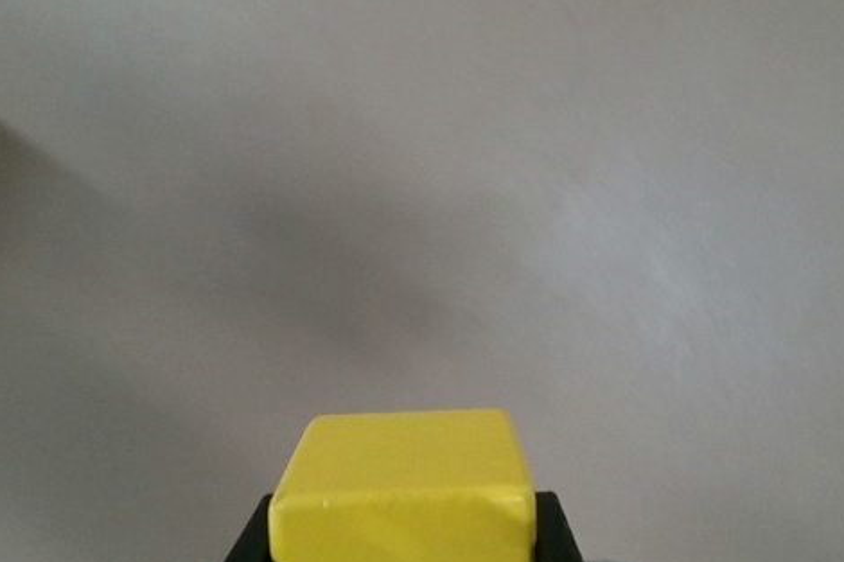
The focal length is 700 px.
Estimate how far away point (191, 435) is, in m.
0.42
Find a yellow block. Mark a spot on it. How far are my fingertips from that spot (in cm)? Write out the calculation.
Where the fingertips would meet: pixel (411, 525), depth ~ 16.4 cm
Yellow block: pixel (403, 512), depth ~ 12.9 cm
Forward = object depth - fingertip depth = 12.9 - 16.4 = -3.5 cm
Right of the fingertips ~ 0.1 cm
Down from the fingertips ~ -1.5 cm
Straight-line distance = sqrt(forward**2 + right**2 + down**2) = sqrt((-3.5)**2 + 0.1**2 + (-1.5)**2) = 3.8 cm
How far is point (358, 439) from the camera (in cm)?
15.7
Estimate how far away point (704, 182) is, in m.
0.40
